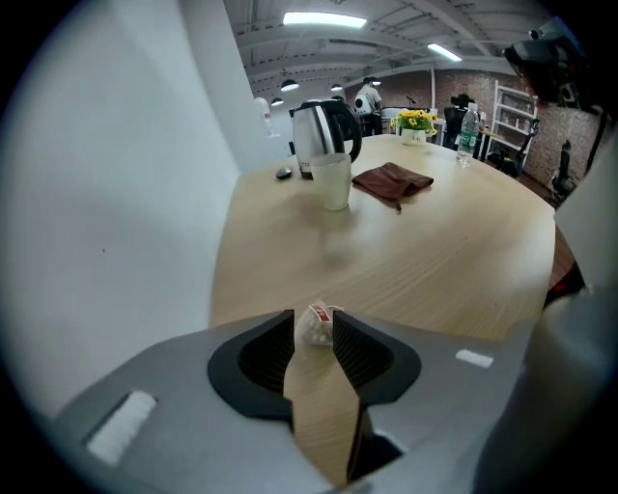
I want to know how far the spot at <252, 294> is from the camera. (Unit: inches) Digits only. 7.7
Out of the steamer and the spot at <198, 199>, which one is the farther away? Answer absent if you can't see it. absent
